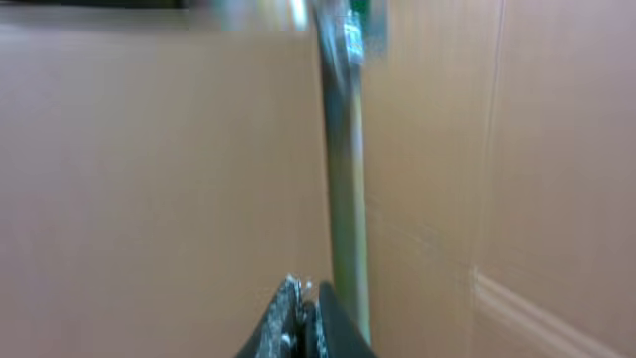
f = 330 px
Operator: From where the camera stands, is the blurred greenish pole at <343, 160> or the point at <622, 73> closer?
Robot: Pretty sure it's the point at <622, 73>.
Operator: Let me know the depth of the point at <612, 181>.
Robot: Roughly 22.8 centimetres.
Operator: What's the depth to the point at <52, 282>?
Robot: I'd say 36.9 centimetres.
Operator: Which is more close to camera, the point at <310, 47> or the point at <311, 257>?
Robot: Pretty sure it's the point at <310, 47>.
Operator: what depth is the point at <546, 152> at
Robot: I'd say 26.2 centimetres.
Operator: Depth estimate for the point at <451, 252>, please.
Robot: 37.7 centimetres, roughly.
